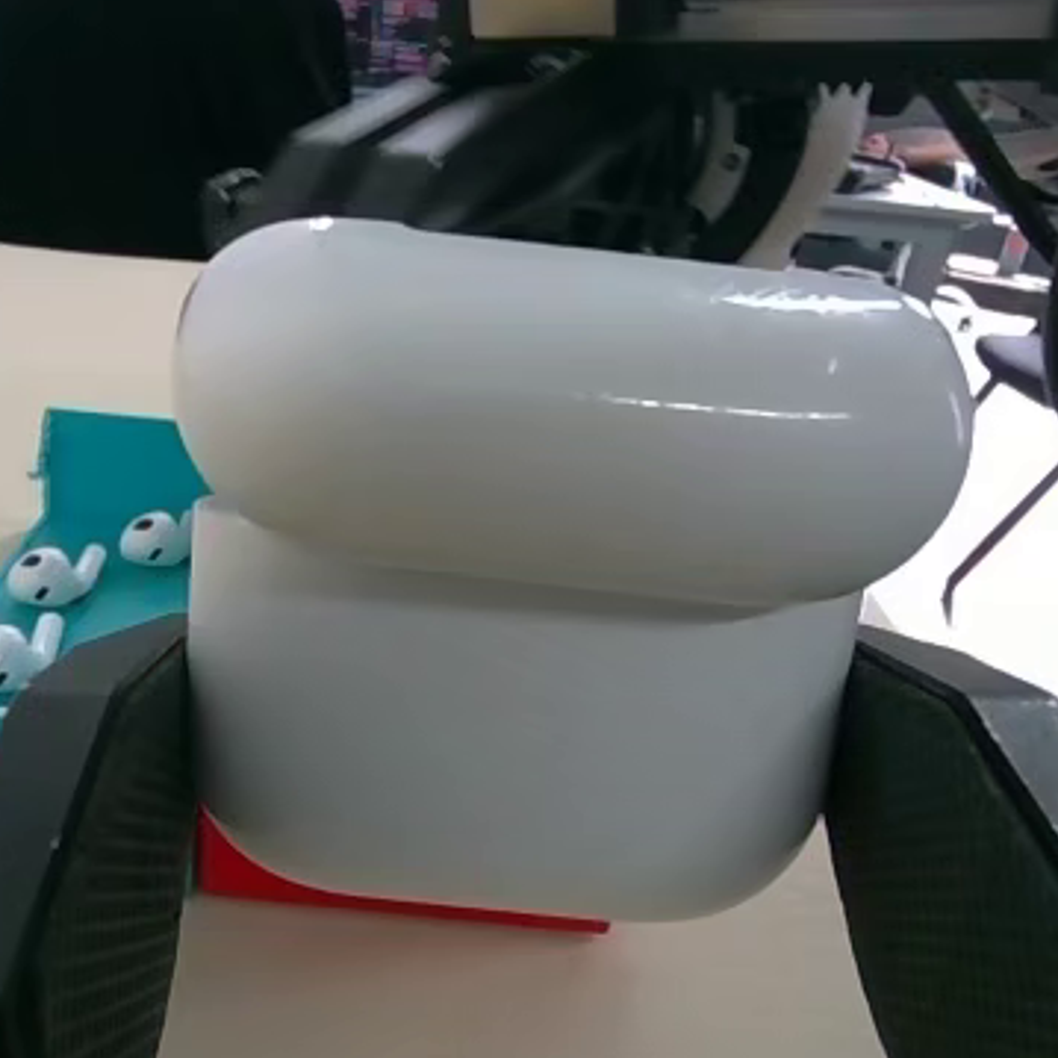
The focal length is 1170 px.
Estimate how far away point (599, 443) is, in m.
0.073
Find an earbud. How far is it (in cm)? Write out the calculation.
Location: (45, 579)
Endpoints: (6, 581), (98, 576)
Apparent size = sqrt((98 - 6)^2 + (581 - 576)^2) = 92 px
Actual size ≈ 2.5 cm
Depth = focal length * actual size / apparent size = 1170 * 2.5 / 92 = 31.8 cm
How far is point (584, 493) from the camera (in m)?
0.074
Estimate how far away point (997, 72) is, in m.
0.137
